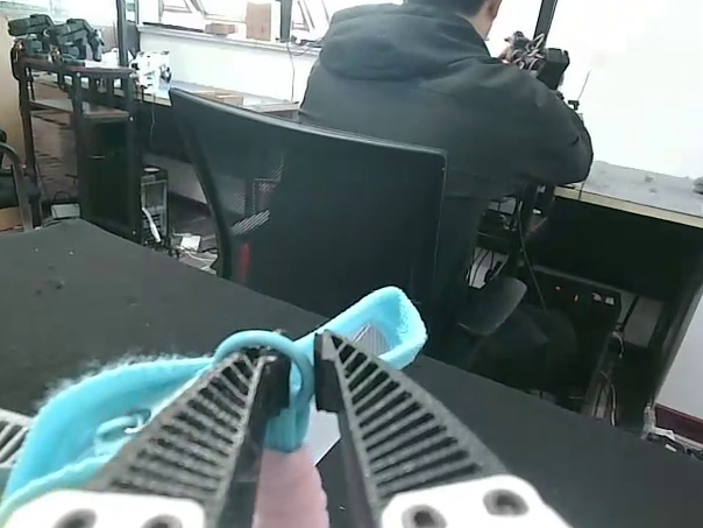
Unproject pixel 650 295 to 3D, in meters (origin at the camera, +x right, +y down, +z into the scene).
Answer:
(0.767, 0.080, 1.382)

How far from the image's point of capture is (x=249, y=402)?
10.3 centimetres

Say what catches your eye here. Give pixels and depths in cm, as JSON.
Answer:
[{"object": "office chair", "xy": [324, 212], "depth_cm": 72.6}]

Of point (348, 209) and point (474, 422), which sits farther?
point (348, 209)

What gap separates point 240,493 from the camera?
0.292 feet

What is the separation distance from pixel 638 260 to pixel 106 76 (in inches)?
68.93

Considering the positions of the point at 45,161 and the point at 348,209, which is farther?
the point at 45,161

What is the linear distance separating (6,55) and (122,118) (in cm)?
47.7

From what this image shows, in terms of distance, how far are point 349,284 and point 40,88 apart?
1.741 meters

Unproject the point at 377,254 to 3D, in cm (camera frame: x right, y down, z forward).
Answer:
(3.6, -1.3, 71.8)

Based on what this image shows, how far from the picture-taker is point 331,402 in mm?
121

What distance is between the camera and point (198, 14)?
2327 millimetres

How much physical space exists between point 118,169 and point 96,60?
0.432m

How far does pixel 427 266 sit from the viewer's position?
0.693 metres

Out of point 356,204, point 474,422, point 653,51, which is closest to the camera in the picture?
point 474,422

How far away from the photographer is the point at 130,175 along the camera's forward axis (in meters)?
1.898

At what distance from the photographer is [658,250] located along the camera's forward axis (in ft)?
4.358

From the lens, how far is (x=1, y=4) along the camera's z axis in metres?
2.198
